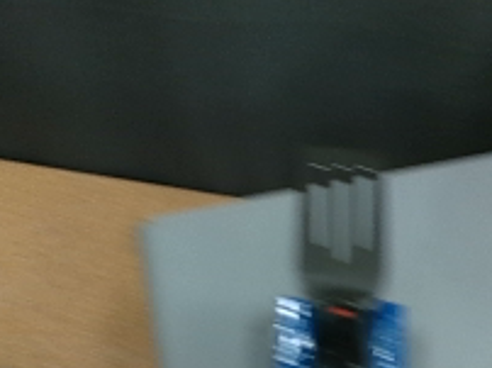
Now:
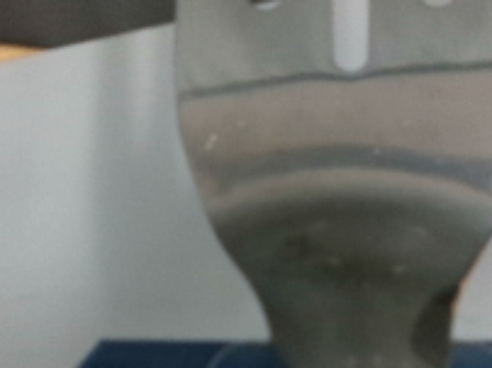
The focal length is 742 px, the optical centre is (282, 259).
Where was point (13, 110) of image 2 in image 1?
[275, 222]
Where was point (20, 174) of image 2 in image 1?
[278, 249]
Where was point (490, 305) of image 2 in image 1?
out of view
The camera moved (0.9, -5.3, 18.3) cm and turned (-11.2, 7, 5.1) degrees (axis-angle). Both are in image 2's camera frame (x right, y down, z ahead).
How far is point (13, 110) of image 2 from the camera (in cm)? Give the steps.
Match in image 1: (275, 222)
Lens distortion: small
Corrected for the turn = (275, 222) rotated by (11.2, -7, -5.1) degrees = (172, 77)
Parallax in x = 172 - 13 = 159 px
Pixels from centre = 172 - 282 = -110 px
Depth = (focal length × move right - pixels from centre × move ahead) / parallax = (742 × 0.9 - (-110) × 18.3) / 159 = (667.8 - (-2013)) / 159 = 2680.8 / 159 = 16.9 cm
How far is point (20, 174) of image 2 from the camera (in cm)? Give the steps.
Match in image 1: (278, 249)
Lens distortion: small
Corrected for the turn = (278, 249) rotated by (11.2, -7, -5.1) degrees = (178, 106)
Parallax in x = 178 - 20 = 158 px
Pixels from centre = 178 - 282 = -104 px
Depth = (focal length × move right - pixels from centre × move ahead) / parallax = (742 × 0.9 - (-104) × 18.3) / 158 = (667.8 - (-1903.2)) / 158 = 2571 / 158 = 16.3 cm
